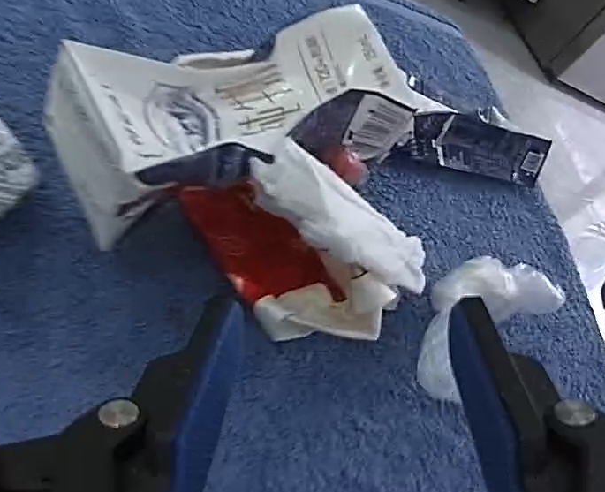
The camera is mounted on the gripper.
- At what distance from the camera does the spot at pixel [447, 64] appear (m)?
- Its depth is about 0.395 meters.
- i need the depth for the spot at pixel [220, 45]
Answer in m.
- About 0.274 meters from the camera.
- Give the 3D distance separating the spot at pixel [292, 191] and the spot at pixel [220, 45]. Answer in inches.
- Around 5.7 inches.
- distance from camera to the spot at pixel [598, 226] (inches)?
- The spot at pixel [598, 226] sits about 58.1 inches away.
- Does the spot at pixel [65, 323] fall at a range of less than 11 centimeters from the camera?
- No.
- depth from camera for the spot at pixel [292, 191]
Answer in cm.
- Looks like 16.8 centimeters.
